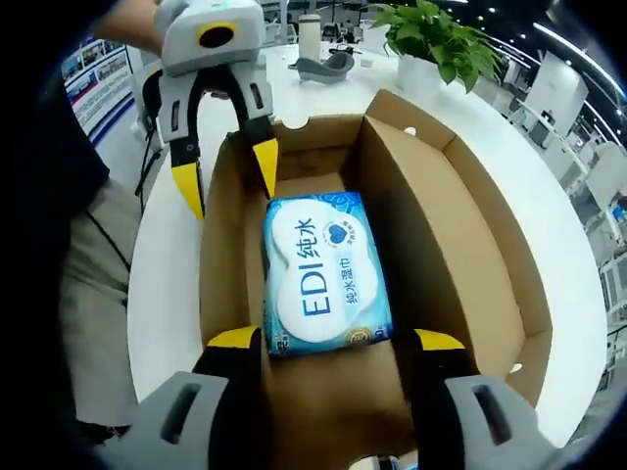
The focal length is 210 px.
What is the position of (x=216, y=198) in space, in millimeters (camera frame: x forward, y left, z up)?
(147, 92, 33)

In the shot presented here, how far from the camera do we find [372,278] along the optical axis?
0.474 ft

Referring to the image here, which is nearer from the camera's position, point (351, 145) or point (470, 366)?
point (470, 366)

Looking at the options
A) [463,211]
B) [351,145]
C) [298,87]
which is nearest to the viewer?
[463,211]

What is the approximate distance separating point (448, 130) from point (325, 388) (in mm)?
347

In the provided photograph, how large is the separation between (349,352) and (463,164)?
276mm

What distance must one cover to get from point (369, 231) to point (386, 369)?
0.13 meters

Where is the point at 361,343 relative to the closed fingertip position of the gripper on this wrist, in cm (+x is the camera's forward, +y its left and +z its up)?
(0.7, -1.1, -1.9)

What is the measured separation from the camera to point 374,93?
0.43 m

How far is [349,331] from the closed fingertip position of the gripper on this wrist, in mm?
8

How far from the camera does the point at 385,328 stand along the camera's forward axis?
0.14 meters

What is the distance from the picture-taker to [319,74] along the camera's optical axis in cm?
40.1

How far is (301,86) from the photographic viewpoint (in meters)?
0.44

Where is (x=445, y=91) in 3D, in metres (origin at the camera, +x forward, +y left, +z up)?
(0.554, -0.448, 0.575)

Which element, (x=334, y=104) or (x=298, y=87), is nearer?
(x=334, y=104)

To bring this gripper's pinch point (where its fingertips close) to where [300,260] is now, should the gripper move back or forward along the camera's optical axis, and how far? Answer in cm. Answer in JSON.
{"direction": "forward", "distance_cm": 1.9}

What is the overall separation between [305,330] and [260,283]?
0.09 metres

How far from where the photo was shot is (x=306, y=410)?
5.45 inches

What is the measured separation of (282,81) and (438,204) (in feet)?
1.90

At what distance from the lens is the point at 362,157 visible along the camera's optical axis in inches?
8.39

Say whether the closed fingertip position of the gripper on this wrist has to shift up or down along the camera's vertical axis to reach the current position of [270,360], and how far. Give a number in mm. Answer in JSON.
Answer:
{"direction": "down", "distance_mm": 56}

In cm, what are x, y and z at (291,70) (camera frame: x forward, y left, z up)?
(53.2, 13.4, 59.2)

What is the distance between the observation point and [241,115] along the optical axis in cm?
13.2

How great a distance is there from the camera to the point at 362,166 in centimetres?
21.8

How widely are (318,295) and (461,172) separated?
25.1 cm

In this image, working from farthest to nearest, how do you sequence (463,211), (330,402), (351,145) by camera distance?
(351,145)
(463,211)
(330,402)
